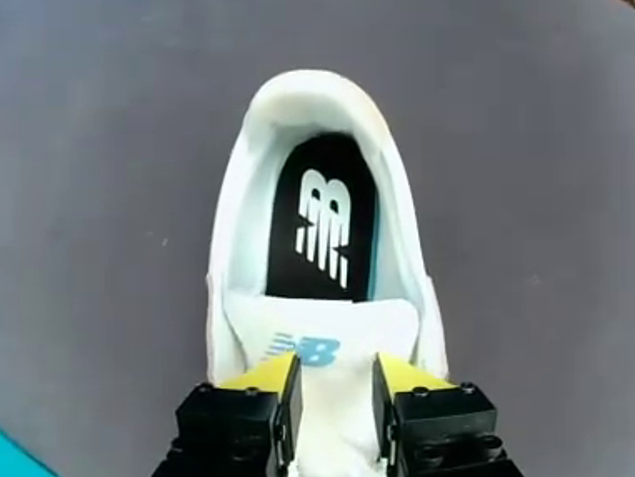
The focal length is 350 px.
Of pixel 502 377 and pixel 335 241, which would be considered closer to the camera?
pixel 335 241

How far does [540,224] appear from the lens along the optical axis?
0.719 feet

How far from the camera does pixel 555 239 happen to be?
217 mm

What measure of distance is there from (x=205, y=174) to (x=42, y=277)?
0.591ft

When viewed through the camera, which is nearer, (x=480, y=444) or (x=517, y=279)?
(x=480, y=444)

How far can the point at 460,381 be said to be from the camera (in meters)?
0.212

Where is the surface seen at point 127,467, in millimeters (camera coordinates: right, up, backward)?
(-161, -192, -217)

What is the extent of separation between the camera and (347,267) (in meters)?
0.181

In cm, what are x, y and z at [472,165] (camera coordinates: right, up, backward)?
(10.8, 5.0, -22.6)

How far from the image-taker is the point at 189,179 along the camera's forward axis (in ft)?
0.774

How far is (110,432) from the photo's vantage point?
8.68 inches

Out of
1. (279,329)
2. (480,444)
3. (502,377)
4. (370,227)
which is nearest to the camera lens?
(480,444)

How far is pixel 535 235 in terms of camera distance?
0.219m

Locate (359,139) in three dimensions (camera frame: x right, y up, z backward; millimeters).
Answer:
(16, 38, -131)

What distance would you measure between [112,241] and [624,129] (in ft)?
1.472

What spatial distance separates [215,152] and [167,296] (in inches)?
4.17

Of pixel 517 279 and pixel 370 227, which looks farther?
pixel 517 279

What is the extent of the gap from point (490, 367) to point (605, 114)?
24.5 centimetres

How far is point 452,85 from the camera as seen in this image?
23.3 centimetres

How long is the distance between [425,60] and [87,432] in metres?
0.414

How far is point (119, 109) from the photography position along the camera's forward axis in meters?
0.246

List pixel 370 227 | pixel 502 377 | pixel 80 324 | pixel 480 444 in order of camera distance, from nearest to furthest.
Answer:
pixel 480 444
pixel 370 227
pixel 502 377
pixel 80 324

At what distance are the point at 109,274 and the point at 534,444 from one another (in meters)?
0.351
